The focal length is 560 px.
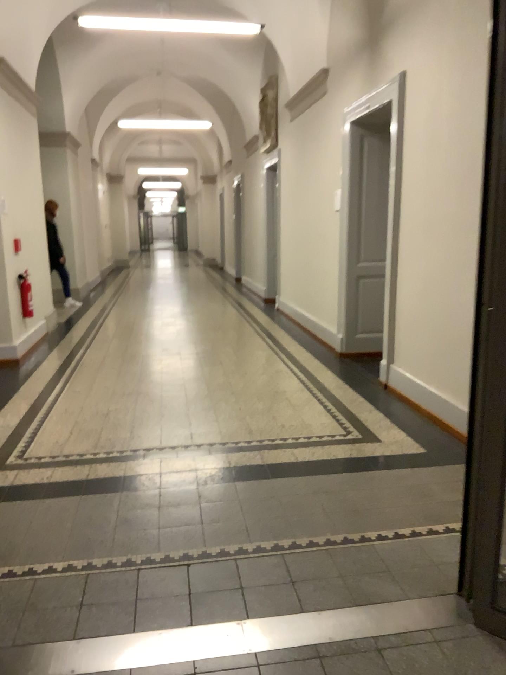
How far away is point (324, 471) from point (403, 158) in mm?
2534

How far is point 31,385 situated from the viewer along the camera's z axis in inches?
188

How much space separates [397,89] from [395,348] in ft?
6.75

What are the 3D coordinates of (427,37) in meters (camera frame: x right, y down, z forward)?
(1.23, -2.07, 3.98)

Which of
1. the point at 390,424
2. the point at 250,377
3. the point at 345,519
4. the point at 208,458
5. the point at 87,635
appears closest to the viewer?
the point at 87,635

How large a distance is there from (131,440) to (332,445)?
1265mm

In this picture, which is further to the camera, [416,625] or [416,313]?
[416,313]

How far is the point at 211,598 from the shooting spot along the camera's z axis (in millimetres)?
2066

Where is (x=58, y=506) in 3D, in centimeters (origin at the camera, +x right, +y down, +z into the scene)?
(-95, 86, 277)

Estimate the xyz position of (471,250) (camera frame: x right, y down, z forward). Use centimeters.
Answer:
(133, -48, 341)

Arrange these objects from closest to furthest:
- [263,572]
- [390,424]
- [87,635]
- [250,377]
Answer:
[87,635] < [263,572] < [390,424] < [250,377]

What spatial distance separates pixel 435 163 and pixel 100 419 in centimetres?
293

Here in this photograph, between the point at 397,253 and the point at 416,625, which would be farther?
the point at 397,253

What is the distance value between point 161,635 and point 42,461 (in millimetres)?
1703

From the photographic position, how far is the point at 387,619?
6.43ft

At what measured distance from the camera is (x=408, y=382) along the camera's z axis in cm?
441

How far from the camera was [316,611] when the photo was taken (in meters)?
2.00

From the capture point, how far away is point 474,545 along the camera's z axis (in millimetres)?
1960

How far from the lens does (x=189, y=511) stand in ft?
8.89

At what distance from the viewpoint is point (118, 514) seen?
2688 millimetres

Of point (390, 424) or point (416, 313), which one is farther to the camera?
point (416, 313)

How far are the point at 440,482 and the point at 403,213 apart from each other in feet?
7.18

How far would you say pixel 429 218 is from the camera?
13.1 feet
